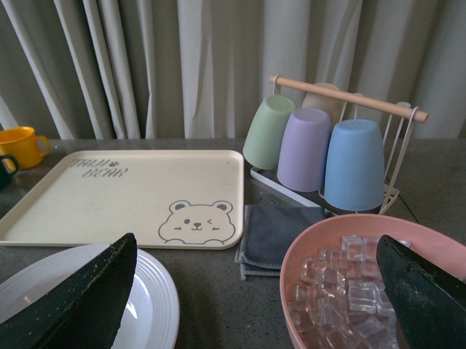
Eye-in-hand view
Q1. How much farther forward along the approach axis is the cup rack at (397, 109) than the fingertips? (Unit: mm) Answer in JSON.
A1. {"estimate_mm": 286}

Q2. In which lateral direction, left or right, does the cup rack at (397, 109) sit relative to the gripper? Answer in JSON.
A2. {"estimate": "right"}

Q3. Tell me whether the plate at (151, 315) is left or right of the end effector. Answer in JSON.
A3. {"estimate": "left"}

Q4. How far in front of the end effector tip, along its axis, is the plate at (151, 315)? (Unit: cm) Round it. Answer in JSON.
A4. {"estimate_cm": 11}

